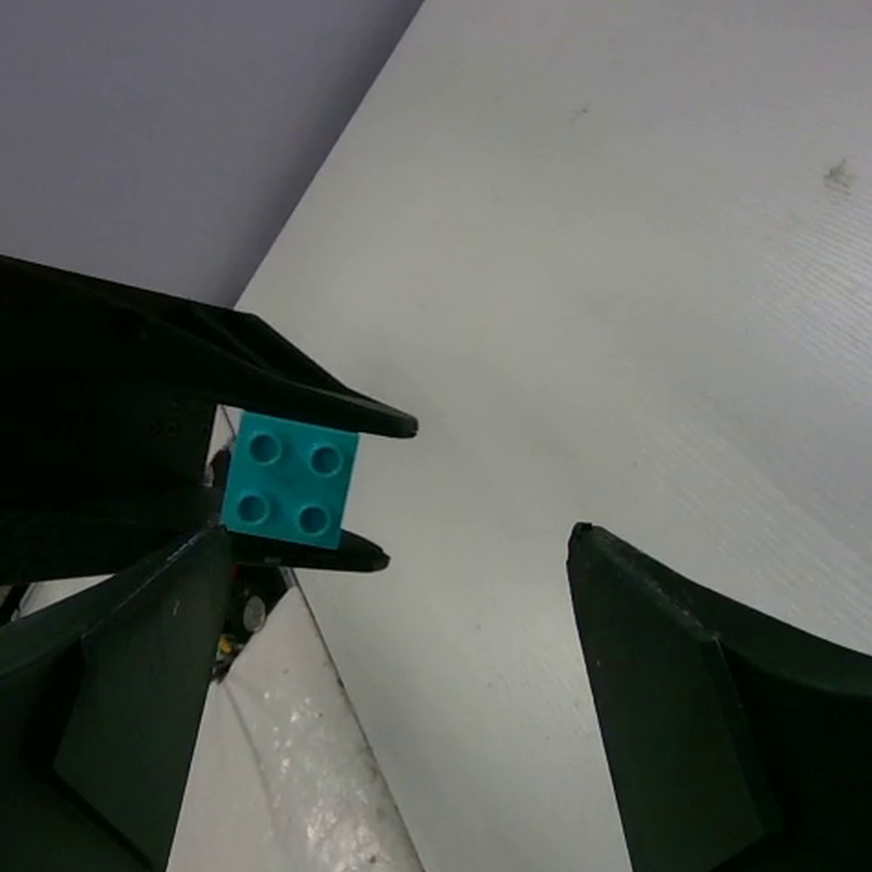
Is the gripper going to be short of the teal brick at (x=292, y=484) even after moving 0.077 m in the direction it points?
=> No
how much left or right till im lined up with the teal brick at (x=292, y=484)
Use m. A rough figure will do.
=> 0.03 m left
